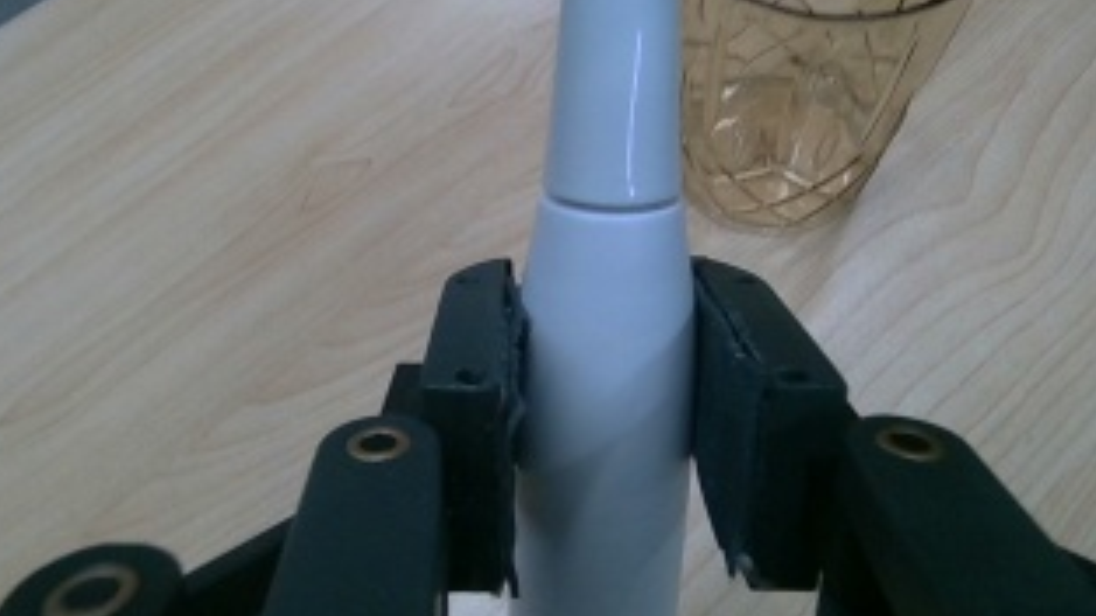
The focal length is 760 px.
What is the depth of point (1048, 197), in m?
0.250
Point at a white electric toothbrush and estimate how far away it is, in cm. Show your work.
Pixel: (607, 281)
Endpoints: (527, 277), (691, 283)
Size in pixels = sqrt((691 - 527)**2 + (283 - 277)**2) = 164 px
Physical size ~ 2.0 cm
Depth = focal length * physical size / size in pixels = 760 * 2.0 / 164 = 9.3 cm
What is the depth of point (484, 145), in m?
0.286
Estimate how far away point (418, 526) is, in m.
0.061
